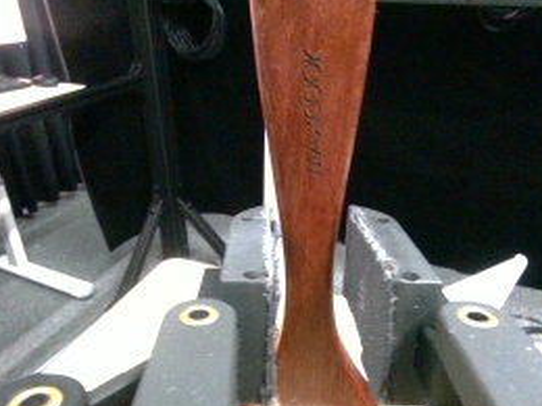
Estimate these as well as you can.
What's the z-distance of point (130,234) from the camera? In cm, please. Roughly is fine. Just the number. 173
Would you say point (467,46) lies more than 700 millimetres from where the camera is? yes
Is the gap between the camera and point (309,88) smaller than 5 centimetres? no
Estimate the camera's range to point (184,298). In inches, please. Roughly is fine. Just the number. 25
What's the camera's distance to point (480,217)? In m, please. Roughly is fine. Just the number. 1.30
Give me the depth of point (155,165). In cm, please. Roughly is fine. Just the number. 145
